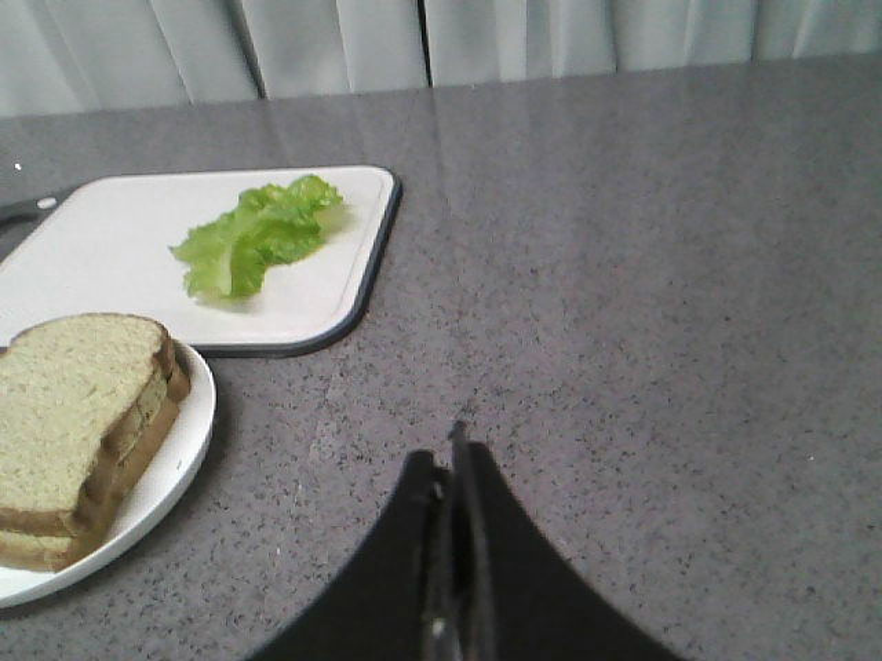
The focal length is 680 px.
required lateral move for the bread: left
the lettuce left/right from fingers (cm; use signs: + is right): -13.9
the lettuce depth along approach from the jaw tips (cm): 39.5
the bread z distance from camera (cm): 35.4
